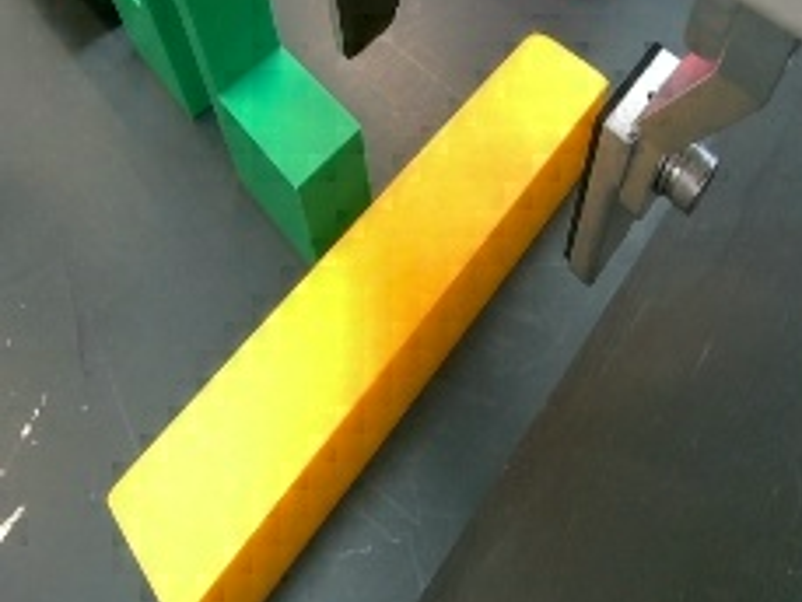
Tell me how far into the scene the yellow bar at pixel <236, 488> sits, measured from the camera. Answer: The depth is 5.9 in.
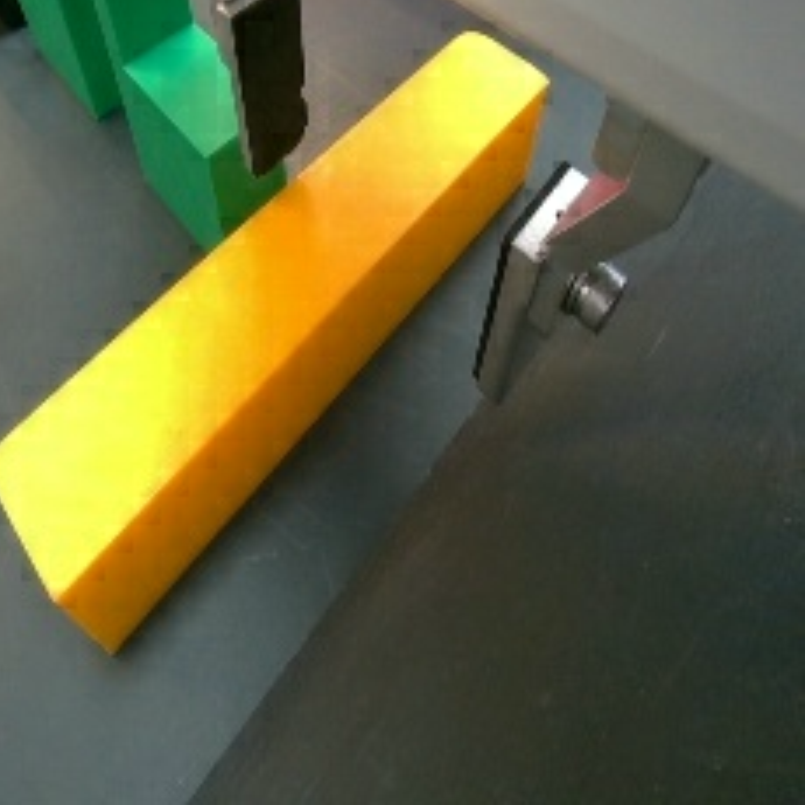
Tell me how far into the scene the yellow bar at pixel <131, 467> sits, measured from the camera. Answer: The depth is 5.2 in.
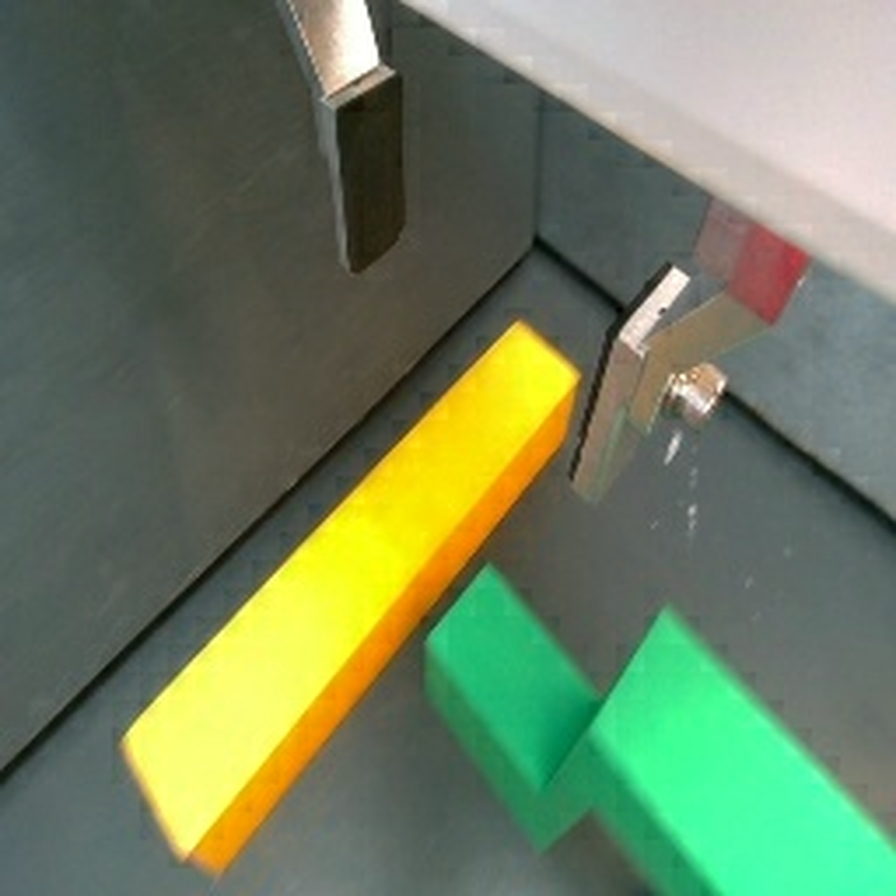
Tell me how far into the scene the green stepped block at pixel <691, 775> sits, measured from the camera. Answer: The depth is 4.4 in.
